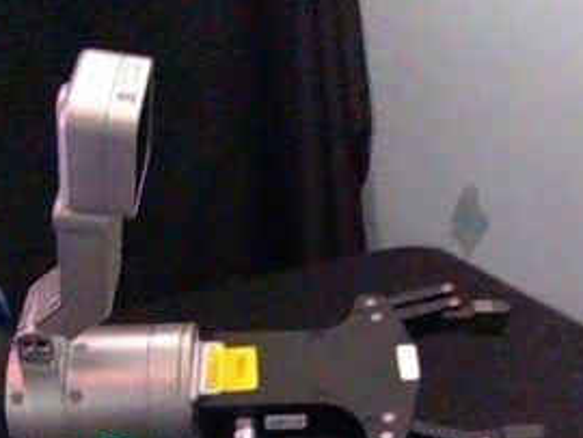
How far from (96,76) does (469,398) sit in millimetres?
403

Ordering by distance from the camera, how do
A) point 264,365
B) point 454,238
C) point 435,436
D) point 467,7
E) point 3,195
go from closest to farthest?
point 435,436 → point 264,365 → point 467,7 → point 454,238 → point 3,195

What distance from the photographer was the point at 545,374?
612 mm

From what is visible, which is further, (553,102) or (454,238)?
(454,238)

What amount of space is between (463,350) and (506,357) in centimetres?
3.6

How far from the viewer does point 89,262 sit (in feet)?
1.032

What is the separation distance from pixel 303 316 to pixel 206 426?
399 mm

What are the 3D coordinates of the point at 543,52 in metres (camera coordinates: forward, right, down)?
(0.683, 0.205, -0.136)

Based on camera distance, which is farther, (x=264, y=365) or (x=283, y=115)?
(x=283, y=115)

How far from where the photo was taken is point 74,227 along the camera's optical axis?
300 mm

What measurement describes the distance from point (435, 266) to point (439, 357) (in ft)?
0.628

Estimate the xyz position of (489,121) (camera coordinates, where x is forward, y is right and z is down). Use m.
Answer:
(0.772, 0.181, -0.089)

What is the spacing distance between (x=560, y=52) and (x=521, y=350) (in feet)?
0.782

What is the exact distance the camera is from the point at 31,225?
966 mm

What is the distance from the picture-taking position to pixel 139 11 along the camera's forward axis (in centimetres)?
95.1

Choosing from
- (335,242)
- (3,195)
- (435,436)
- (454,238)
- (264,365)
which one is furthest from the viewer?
(335,242)

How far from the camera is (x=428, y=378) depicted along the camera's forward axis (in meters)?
0.628

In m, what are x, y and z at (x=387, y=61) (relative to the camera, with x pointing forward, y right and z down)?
(0.931, 0.106, -0.169)

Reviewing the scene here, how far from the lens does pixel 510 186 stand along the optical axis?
2.492ft

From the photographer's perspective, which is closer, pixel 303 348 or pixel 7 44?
pixel 303 348

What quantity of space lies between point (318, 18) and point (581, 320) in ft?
1.504

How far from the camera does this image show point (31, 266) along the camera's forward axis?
975mm

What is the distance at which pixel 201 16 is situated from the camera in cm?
97.1
